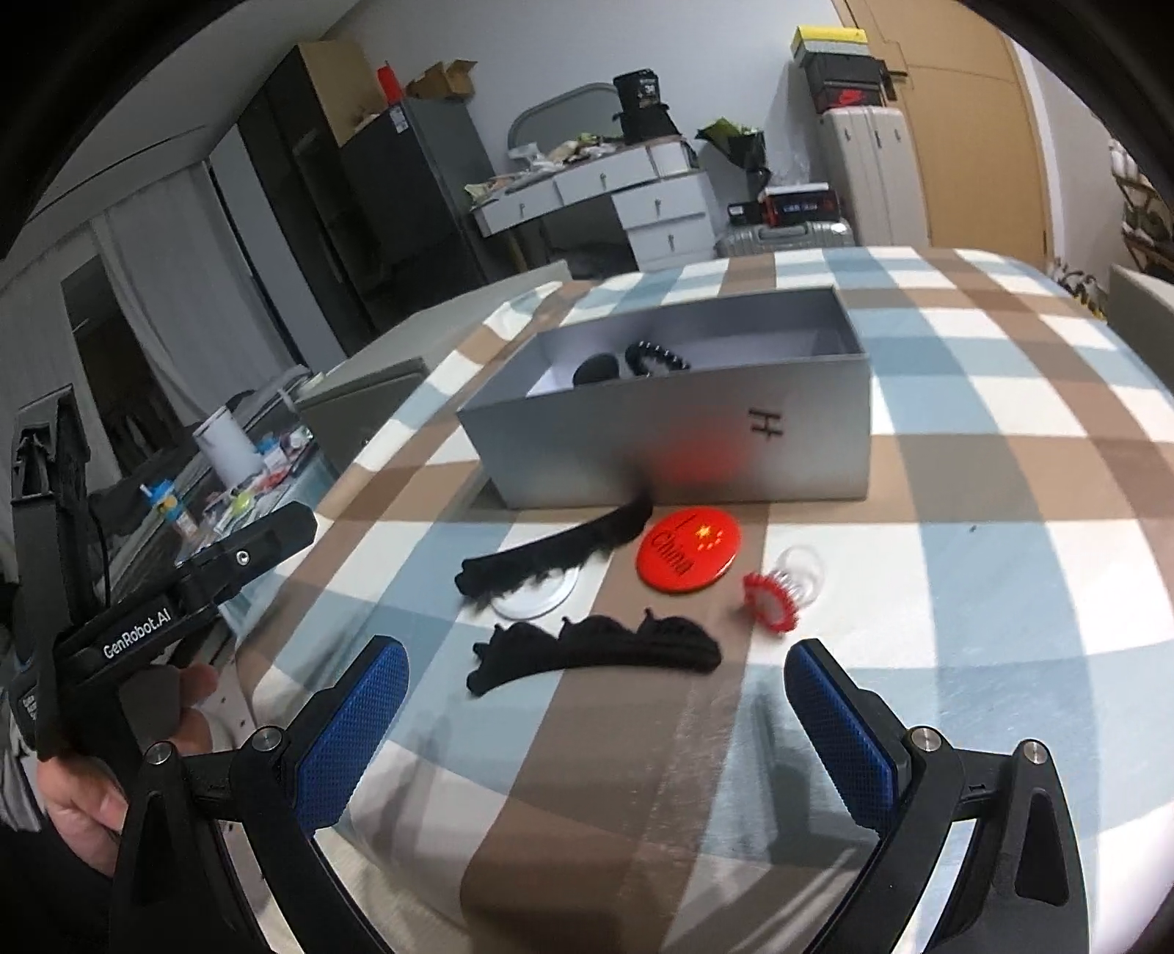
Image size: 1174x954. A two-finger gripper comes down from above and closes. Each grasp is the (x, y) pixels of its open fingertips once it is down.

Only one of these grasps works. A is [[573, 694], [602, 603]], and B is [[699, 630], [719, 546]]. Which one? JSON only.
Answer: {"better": "A", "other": "finger_hits_object"}

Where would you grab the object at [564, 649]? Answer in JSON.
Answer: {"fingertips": [[586, 690], [591, 600]]}

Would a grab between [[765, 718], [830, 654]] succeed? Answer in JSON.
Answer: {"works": false, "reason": "misses"}

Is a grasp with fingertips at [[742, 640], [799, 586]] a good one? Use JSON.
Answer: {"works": true}

